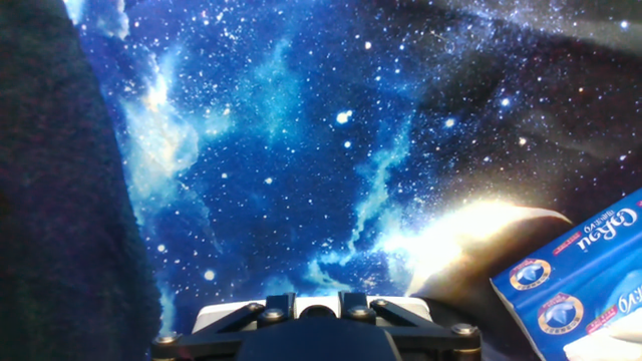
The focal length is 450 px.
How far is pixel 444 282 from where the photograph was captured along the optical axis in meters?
0.334

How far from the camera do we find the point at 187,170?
30.1 centimetres

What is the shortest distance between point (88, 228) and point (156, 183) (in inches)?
2.14

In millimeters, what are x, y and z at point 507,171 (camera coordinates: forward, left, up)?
(311, -118, -1)

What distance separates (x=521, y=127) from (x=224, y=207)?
0.194 metres

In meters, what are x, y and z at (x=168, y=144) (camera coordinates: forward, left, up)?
(0.296, 0.095, 0.016)

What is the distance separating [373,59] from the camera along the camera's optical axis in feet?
0.944

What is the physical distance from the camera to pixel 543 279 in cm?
30.5

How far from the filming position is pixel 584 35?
28.8cm

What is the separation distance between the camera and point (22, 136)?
29.2 centimetres

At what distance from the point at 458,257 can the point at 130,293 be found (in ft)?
0.731

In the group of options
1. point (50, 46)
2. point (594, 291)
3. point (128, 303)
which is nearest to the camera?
point (50, 46)

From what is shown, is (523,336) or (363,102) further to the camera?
(523,336)

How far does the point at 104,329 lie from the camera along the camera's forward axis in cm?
33.4

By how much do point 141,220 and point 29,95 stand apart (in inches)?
3.78

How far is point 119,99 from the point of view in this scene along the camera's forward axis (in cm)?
28.6

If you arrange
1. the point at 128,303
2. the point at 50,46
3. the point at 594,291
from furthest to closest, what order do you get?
the point at 128,303
the point at 594,291
the point at 50,46

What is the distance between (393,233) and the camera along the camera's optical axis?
322mm

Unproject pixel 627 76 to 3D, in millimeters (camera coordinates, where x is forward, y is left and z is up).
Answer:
(298, -185, 57)

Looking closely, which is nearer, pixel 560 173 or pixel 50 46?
pixel 50 46

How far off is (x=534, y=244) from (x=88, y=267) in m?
0.296

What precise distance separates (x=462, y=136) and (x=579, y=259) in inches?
4.12

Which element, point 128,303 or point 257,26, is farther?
point 128,303
